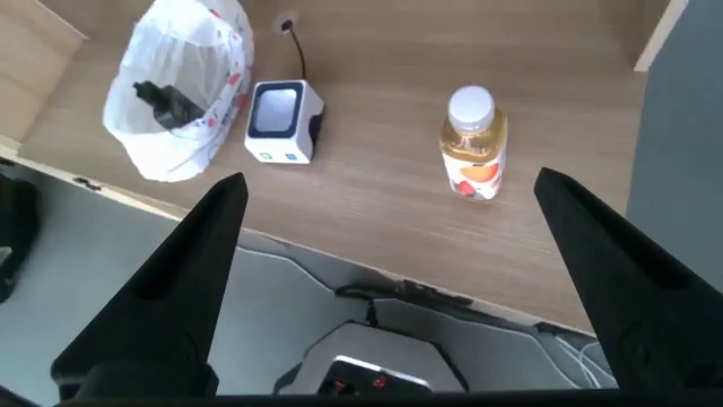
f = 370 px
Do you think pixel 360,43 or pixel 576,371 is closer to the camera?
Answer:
pixel 360,43
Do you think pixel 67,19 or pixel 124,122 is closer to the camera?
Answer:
pixel 124,122
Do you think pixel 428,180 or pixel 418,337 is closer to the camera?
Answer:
pixel 428,180
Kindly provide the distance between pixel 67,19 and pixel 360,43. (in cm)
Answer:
74.3 cm
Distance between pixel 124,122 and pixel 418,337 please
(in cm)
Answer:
94.1 cm
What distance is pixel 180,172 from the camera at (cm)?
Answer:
62.0 cm
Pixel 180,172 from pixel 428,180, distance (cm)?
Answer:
41.5 cm
